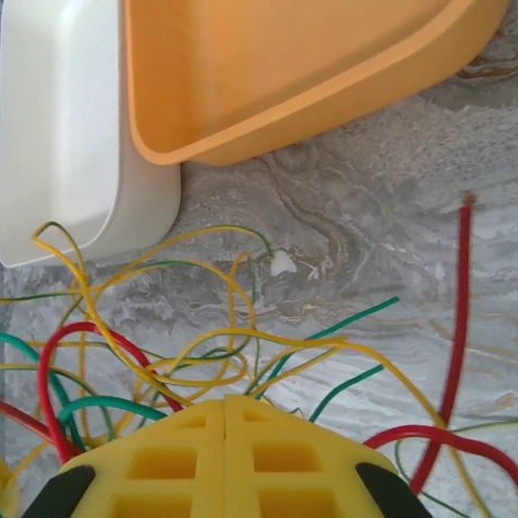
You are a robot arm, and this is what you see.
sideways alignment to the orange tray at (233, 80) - right by 0.012 m
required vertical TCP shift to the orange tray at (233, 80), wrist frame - up by 0.058 m
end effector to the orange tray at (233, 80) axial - 0.299 m
